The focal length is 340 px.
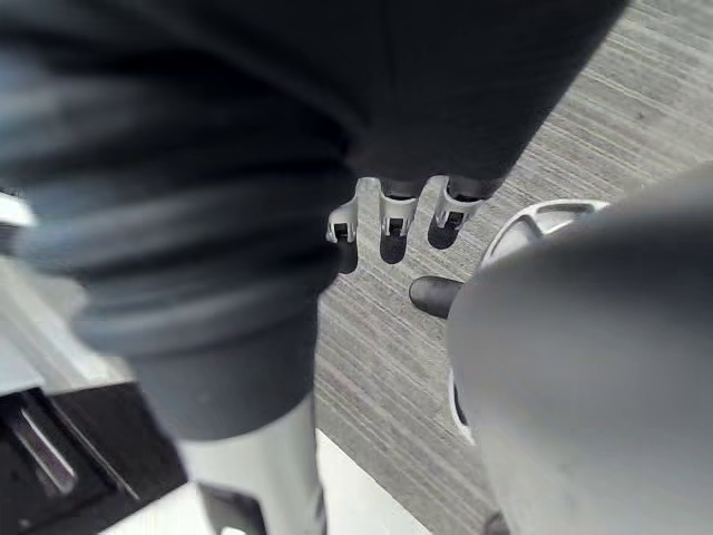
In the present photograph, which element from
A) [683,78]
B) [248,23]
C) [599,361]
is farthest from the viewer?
[683,78]

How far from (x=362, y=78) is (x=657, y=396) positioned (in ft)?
0.32

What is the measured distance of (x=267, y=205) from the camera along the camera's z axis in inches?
2.11

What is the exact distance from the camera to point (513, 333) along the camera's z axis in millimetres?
81

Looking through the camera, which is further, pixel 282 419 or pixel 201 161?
pixel 282 419

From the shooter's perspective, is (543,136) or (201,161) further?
(543,136)

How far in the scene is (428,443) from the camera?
0.61 metres

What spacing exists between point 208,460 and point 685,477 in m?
0.10

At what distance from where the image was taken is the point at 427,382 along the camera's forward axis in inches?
23.99

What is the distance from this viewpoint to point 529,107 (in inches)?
2.79

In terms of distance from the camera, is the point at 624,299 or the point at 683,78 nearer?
the point at 624,299

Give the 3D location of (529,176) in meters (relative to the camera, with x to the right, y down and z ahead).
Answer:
(0.308, -0.179, 0.570)

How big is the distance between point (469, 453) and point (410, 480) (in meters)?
0.12

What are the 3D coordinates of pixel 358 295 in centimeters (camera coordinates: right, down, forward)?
(2.0, 2.7, 64.5)

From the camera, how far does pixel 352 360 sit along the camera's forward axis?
2.112 feet

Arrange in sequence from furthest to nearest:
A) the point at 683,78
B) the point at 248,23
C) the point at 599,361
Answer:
the point at 683,78 → the point at 599,361 → the point at 248,23

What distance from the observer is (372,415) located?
0.63 m

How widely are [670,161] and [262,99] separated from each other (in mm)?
725

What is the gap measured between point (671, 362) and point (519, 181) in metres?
0.57

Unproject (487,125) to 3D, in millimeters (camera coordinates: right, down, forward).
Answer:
(31, -35, 76)

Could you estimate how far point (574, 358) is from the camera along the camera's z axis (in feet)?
0.22

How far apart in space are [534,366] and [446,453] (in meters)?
0.61

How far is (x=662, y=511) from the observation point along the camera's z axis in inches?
2.81
